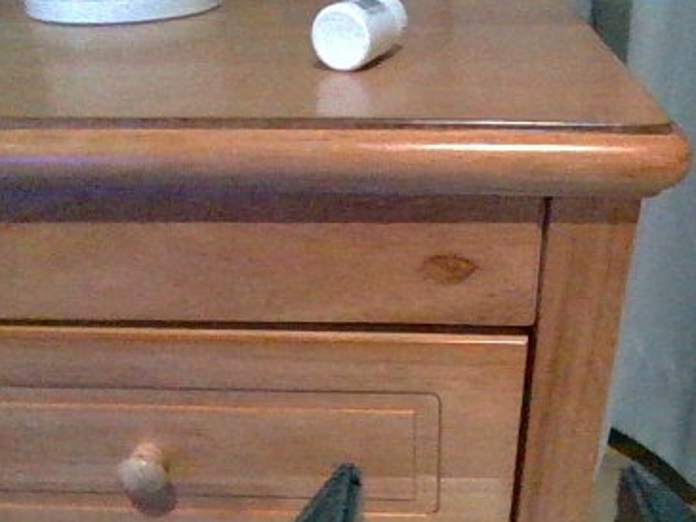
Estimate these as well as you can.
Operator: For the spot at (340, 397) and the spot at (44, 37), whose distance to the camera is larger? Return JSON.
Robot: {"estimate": "spot at (44, 37)"}
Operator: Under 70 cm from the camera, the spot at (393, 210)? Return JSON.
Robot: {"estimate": true}
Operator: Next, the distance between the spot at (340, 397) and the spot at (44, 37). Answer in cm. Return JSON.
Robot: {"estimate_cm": 28.8}
